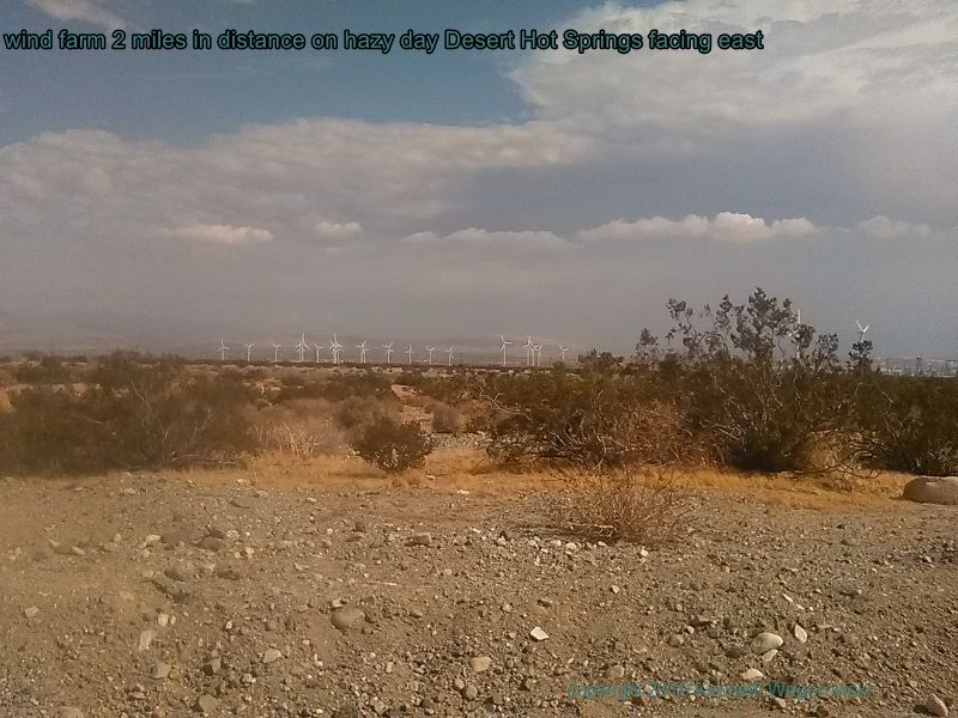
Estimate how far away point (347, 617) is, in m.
7.262
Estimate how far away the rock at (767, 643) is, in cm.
725.0
